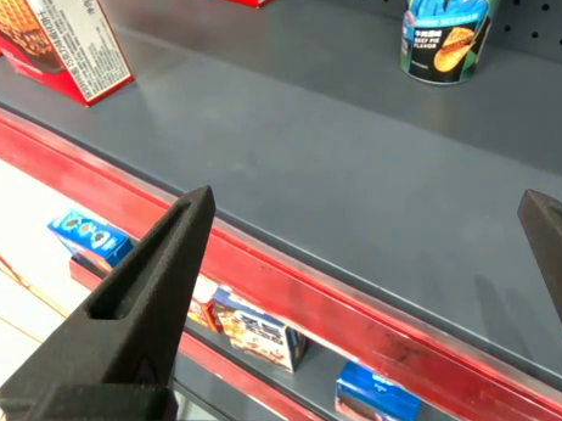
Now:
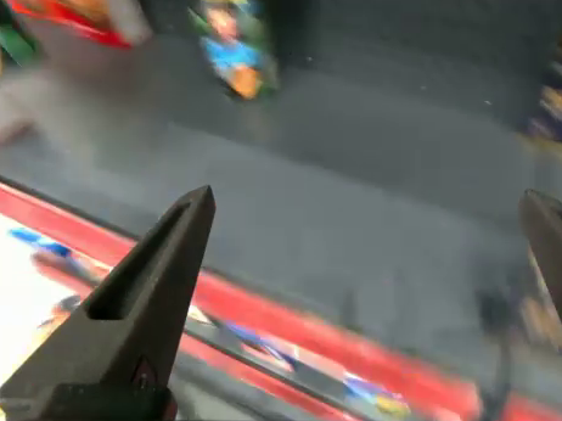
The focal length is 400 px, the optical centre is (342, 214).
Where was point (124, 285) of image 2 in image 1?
on the gripper
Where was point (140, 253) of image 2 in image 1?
on the gripper
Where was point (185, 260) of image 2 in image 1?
on the gripper
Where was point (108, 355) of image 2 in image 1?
on the gripper
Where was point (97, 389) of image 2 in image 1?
on the gripper
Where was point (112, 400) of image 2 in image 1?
on the gripper
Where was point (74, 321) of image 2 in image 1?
on the gripper
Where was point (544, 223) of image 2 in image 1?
on the gripper
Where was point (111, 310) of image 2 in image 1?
on the gripper
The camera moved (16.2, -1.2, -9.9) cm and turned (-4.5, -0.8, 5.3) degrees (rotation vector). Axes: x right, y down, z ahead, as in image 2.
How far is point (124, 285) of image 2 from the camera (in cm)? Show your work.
Match in image 1: it moves with the camera, so can't triangulate
Depth ≈ 8.5 cm
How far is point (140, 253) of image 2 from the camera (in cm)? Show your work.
Match in image 1: it moves with the camera, so can't triangulate
Depth ≈ 9.2 cm
